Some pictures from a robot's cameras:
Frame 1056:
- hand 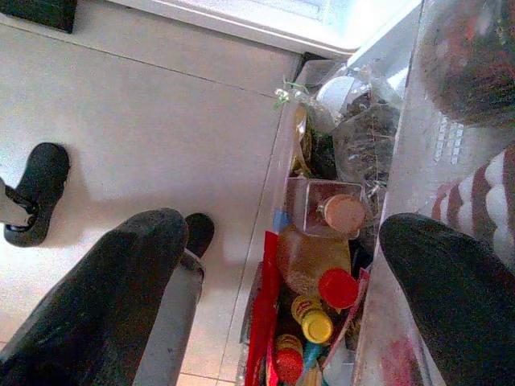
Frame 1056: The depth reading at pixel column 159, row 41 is 60.8 centimetres.
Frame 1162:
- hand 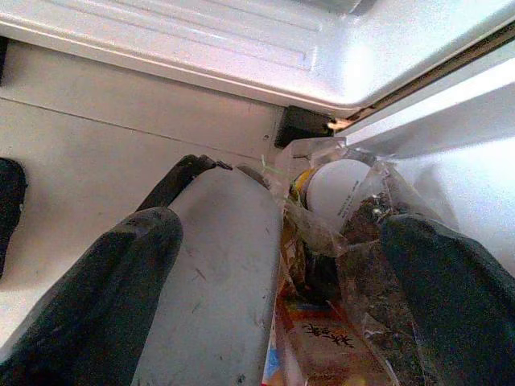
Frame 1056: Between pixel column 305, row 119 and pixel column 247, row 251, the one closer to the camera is pixel column 305, row 119.
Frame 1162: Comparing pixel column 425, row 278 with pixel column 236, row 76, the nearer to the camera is pixel column 425, row 278.
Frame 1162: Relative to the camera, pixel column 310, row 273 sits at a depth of 29.8 centimetres.
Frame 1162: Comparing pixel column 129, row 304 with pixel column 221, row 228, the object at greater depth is pixel column 221, row 228.
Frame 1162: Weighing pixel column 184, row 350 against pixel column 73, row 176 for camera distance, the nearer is pixel column 184, row 350.
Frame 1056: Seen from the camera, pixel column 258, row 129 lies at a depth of 64.4 centimetres.
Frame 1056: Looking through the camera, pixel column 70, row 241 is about 62.3 centimetres away.
